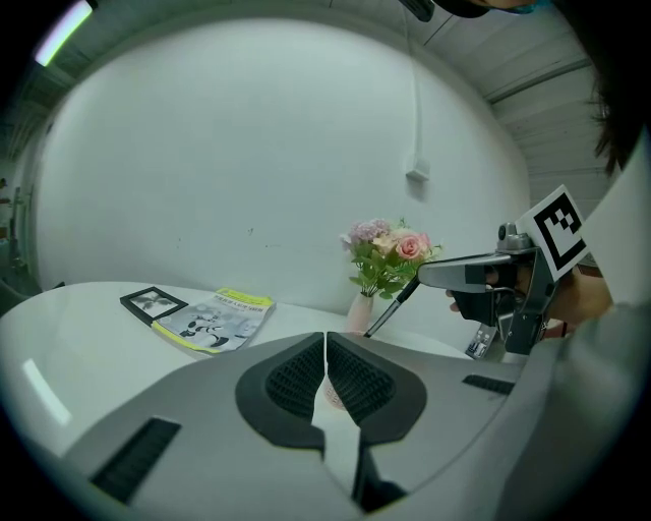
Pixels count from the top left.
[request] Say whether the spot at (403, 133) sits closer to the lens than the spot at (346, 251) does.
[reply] No.
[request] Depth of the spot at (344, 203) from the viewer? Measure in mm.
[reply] Approximately 487 mm.
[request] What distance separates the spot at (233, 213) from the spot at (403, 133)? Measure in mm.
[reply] About 716 mm.
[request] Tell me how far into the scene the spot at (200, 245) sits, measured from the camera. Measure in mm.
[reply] Close to 415 mm.
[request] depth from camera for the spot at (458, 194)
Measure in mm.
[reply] 594 mm.
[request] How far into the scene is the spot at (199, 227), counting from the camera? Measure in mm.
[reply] 405 mm.
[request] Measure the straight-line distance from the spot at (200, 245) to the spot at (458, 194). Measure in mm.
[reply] About 1116 mm apart.
